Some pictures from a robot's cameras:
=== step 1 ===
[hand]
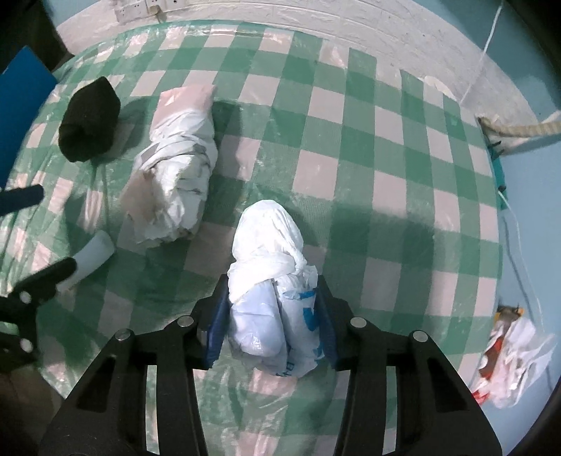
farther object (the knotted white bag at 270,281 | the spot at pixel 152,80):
The spot at pixel 152,80
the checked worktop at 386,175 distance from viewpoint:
15.2 centimeters
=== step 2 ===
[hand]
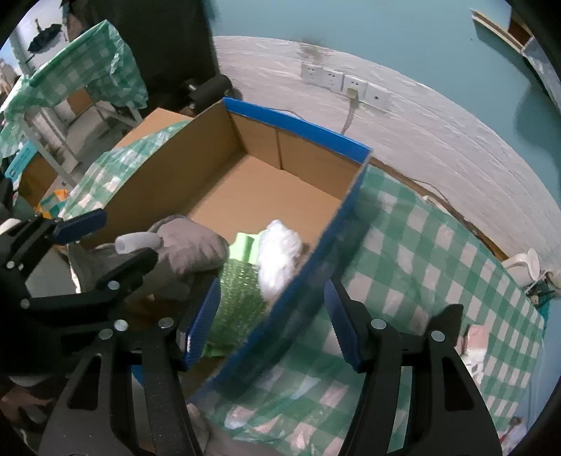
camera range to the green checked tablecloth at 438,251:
25.8 centimeters
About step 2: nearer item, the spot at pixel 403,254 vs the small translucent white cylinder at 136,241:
The small translucent white cylinder at 136,241
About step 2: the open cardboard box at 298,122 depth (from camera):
23.0 centimeters
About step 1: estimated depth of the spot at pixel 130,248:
13.3 centimeters
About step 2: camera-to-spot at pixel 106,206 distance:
21.3 centimeters
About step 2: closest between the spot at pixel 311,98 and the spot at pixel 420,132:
The spot at pixel 420,132
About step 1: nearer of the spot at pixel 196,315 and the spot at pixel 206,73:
The spot at pixel 196,315
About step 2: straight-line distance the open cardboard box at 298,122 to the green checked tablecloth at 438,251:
27.7 centimeters
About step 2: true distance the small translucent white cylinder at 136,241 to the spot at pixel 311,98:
83.1 centimeters
